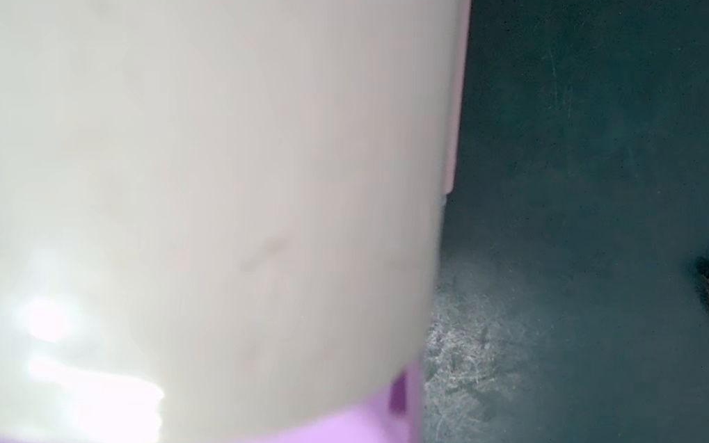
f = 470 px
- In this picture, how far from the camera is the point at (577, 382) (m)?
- That's 0.254 meters.
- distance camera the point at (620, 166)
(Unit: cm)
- 23.3 centimeters, roughly.
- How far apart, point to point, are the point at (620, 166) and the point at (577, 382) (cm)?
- Looks like 11.5 centimeters.
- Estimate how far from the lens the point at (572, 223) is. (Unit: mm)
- Depth: 241 millimeters.
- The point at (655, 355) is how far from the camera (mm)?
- Roughly 244 millimeters from the viewpoint.
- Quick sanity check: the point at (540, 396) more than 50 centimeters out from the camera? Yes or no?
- No
